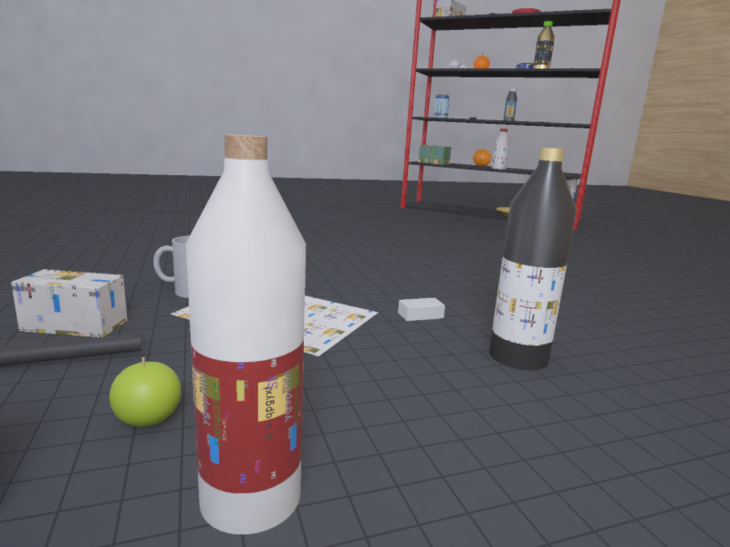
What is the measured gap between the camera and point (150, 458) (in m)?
0.47

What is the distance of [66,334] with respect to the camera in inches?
28.19

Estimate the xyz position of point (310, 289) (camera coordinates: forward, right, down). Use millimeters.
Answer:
(983, -112, 33)

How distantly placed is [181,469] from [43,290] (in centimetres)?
41.5

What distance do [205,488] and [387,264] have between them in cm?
85.7

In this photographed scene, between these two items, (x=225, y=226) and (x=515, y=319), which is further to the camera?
(x=515, y=319)

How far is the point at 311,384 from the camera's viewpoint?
61.9cm

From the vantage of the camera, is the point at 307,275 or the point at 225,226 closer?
the point at 225,226

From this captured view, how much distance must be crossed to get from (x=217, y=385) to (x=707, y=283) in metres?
1.29

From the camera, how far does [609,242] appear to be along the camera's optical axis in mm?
1647

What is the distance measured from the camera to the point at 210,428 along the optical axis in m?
0.36

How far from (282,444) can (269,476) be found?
27mm

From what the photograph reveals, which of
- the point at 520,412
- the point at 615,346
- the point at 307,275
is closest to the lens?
the point at 520,412

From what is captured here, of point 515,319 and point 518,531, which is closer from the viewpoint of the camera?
point 518,531

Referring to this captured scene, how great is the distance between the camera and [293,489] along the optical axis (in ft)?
1.33

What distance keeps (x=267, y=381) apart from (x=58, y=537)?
212mm

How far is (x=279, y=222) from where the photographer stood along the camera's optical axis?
0.34 meters

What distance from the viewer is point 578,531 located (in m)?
0.41

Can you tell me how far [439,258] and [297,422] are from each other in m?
0.95

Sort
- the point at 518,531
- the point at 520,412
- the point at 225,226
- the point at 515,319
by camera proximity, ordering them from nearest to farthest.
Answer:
the point at 225,226
the point at 518,531
the point at 520,412
the point at 515,319

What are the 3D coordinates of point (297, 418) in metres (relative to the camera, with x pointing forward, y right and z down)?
(0.390, -0.056, 0.119)

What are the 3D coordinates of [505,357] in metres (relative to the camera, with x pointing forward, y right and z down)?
(0.698, 0.207, 0.124)

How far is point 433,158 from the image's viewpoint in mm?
2072
